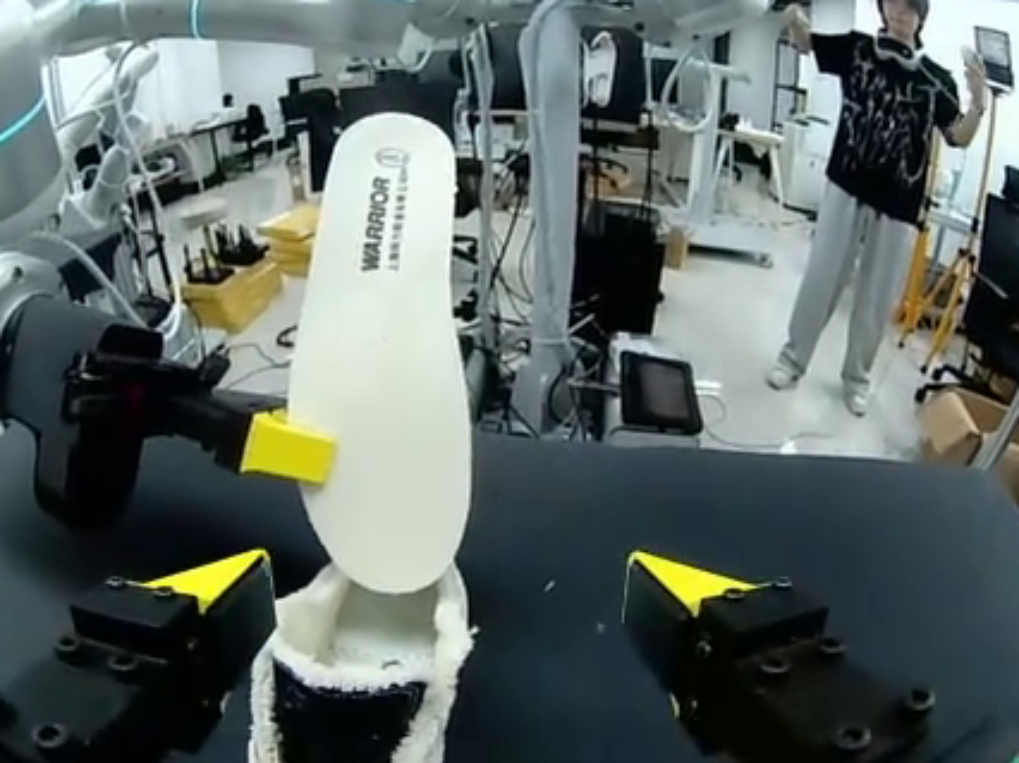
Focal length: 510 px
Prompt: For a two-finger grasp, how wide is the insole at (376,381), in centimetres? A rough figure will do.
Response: 8 cm.

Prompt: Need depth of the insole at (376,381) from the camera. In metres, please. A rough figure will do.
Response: 0.23 m.

